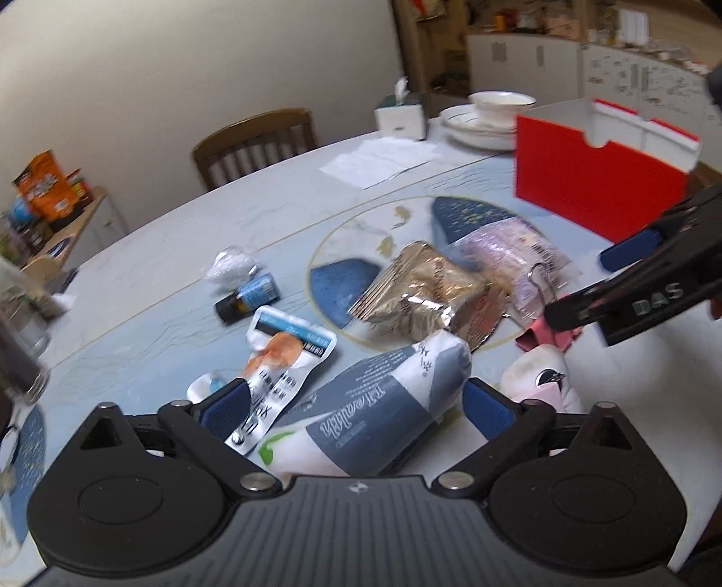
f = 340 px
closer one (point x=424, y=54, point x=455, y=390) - point x=455, y=390
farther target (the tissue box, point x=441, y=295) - the tissue box
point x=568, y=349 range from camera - 9 inches
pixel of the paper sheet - x=381, y=158
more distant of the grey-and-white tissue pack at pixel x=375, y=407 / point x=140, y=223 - point x=140, y=223
